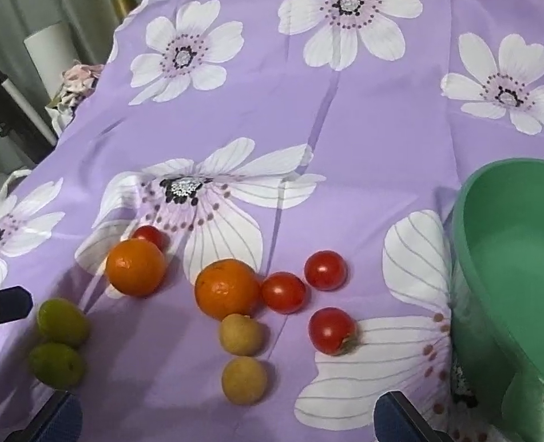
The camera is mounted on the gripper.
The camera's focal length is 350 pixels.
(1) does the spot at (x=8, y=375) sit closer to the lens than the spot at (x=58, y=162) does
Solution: Yep.
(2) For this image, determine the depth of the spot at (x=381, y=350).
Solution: About 0.186 meters.
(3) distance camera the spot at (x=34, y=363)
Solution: About 0.187 meters.
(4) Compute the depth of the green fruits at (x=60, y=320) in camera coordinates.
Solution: About 0.210 meters.
